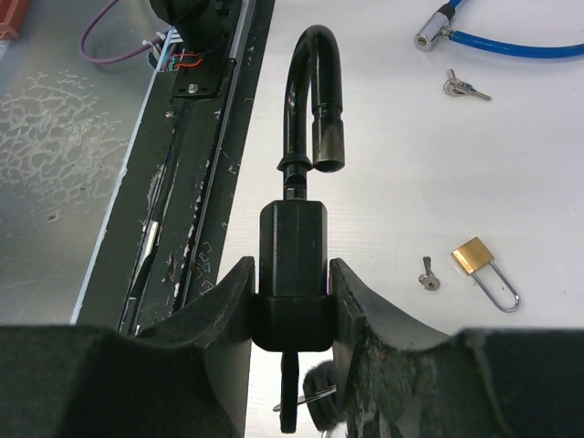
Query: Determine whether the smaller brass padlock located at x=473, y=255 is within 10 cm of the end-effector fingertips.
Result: No.
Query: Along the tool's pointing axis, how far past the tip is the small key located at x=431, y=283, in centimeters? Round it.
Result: Something like 10 cm.
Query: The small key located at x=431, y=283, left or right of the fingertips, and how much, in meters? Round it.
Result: 0.13 m right.
